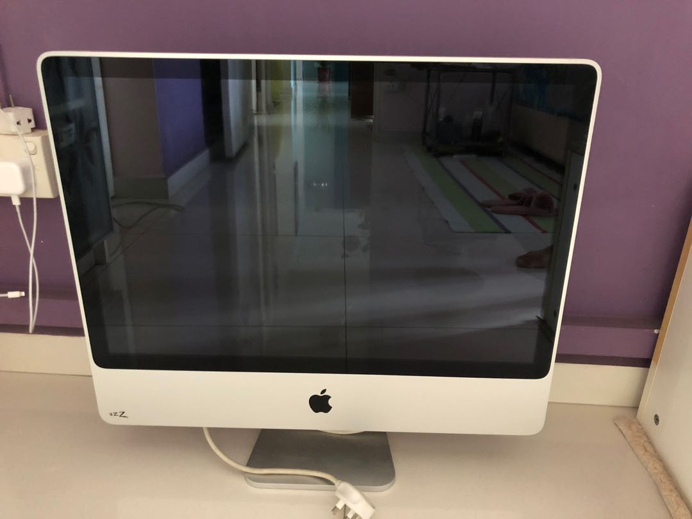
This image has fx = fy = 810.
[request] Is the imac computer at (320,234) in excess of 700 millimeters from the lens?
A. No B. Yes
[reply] B
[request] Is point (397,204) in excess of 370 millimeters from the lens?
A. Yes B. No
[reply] A
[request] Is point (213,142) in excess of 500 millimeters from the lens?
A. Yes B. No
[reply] A
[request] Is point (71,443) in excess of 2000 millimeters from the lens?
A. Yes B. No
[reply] B
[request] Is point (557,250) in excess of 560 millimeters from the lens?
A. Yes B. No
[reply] A
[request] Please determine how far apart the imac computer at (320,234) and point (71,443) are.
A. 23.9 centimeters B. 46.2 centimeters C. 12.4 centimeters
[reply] B
